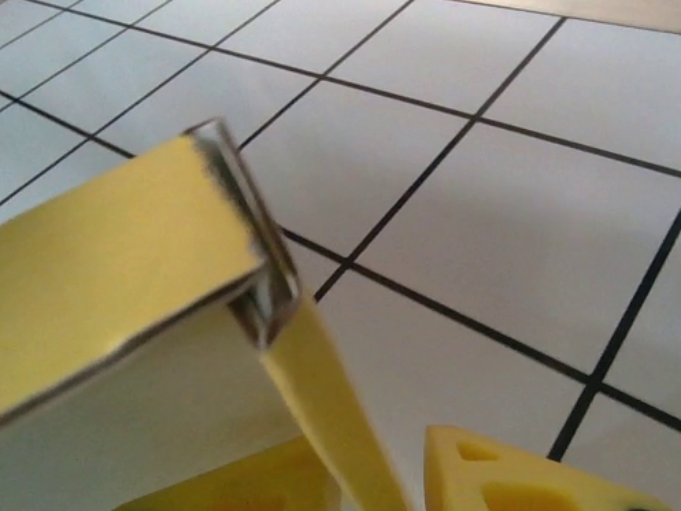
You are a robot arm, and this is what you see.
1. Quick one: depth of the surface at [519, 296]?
7 in
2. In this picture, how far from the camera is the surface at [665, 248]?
7 in
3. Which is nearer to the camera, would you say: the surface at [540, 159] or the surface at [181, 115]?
the surface at [540, 159]
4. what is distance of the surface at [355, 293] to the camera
8 in
